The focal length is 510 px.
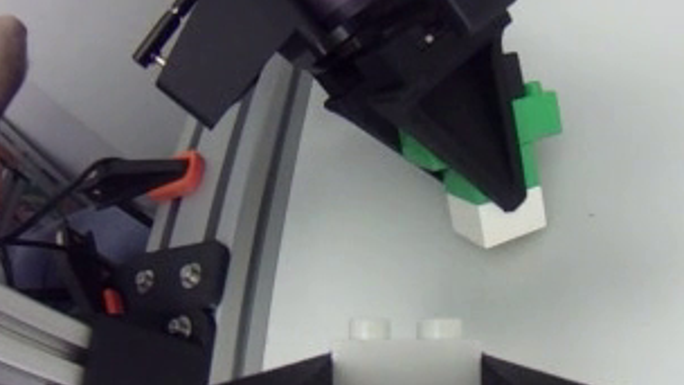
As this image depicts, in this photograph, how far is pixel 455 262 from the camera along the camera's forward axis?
0.240m

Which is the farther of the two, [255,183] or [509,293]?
[255,183]

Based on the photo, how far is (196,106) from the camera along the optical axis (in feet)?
0.527

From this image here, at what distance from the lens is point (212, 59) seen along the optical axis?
15.8 cm

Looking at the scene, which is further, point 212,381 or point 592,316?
point 212,381

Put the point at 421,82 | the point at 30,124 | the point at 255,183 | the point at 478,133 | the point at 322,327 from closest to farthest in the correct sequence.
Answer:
the point at 421,82 < the point at 478,133 < the point at 322,327 < the point at 255,183 < the point at 30,124

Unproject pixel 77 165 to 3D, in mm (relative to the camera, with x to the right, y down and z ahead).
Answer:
(-757, -88, 1325)

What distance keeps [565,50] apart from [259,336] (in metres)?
0.239

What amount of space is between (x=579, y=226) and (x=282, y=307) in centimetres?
16.2

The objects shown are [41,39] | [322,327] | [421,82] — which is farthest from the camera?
[41,39]

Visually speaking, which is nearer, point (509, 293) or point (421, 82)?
point (421, 82)

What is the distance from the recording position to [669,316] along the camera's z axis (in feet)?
0.574

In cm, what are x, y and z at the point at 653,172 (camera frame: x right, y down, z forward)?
(14.6, -1.2, 21.0)

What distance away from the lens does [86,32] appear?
3.795ft

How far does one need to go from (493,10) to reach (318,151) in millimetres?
217

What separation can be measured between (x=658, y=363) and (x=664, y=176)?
0.090m

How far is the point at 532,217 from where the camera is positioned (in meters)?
0.207

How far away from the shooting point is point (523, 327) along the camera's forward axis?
207 millimetres

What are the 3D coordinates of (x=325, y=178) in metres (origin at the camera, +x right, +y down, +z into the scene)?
(-0.010, -0.008, 0.312)

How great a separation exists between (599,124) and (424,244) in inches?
4.34

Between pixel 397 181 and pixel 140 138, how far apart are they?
1.236 meters

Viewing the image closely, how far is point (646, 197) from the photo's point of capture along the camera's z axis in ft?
0.676

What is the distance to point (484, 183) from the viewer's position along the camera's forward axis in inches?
7.10
